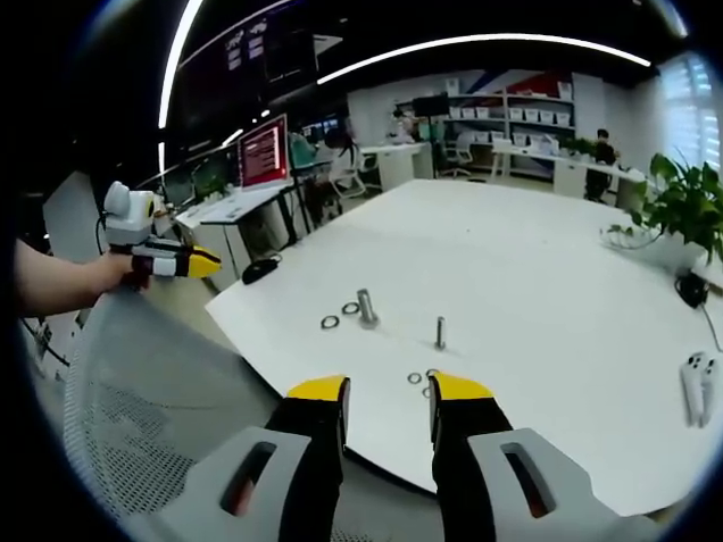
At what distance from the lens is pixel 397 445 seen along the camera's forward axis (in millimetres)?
217

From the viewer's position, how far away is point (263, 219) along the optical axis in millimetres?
2443

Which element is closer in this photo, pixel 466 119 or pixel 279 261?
pixel 279 261

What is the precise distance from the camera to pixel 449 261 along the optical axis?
0.51 metres

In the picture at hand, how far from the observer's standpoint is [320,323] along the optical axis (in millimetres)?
427

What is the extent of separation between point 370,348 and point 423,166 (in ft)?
13.37

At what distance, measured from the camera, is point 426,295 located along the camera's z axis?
431 mm

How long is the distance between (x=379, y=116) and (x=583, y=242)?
6.41 metres

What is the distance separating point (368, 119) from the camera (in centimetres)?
562.0

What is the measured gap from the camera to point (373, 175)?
3884 mm

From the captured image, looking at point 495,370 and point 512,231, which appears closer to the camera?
point 495,370

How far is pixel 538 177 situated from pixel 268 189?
5.03 metres

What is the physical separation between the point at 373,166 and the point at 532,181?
3036mm

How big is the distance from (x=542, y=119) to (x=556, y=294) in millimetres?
5244

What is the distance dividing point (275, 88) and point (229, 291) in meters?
4.85

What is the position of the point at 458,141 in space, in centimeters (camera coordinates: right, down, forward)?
(210.8, -289.5, 446.8)

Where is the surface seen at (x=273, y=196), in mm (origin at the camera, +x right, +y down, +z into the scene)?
(-280, -235, 697)

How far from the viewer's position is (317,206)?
266.6 centimetres

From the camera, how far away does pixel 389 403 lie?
26.8 centimetres

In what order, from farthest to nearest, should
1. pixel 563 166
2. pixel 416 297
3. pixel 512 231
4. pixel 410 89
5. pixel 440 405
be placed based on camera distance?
pixel 410 89 → pixel 563 166 → pixel 512 231 → pixel 416 297 → pixel 440 405

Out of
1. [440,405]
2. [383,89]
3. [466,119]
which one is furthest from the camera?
[383,89]

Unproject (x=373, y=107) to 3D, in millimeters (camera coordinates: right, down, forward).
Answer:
(242, -4403, 5386)

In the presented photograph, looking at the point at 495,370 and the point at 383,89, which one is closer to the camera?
the point at 495,370
